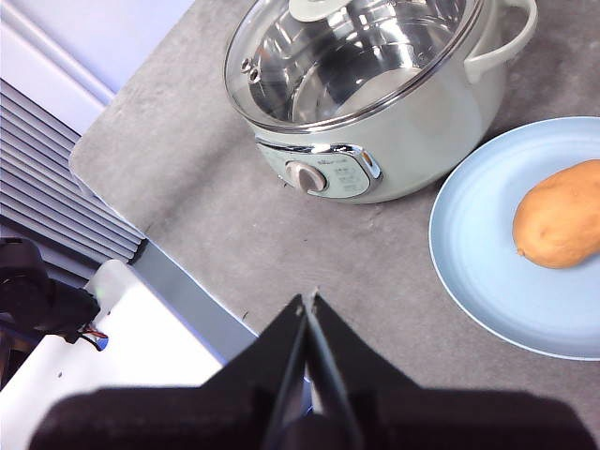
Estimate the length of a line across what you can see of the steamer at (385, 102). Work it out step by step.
Physical span ≈ 24.1 cm
Edges: (231, 102), (501, 102)
Span in the image = 501 - 231 = 270 px
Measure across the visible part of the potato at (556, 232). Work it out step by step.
Physical span ≈ 6.9 cm
Edges: (556, 172), (556, 268)
Span in the image = 268 - 172 = 96 px
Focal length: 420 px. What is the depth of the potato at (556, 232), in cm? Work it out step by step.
Depth = focal length · physical span / span in the image = 420 · 6.9 / 96 = 30.2 cm
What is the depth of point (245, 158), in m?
0.55
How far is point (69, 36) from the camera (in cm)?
122.2
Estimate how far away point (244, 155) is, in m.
0.56
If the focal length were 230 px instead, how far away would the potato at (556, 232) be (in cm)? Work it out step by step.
Depth = focal length · physical span / span in the image = 230 · 6.9 / 96 = 16.5 cm
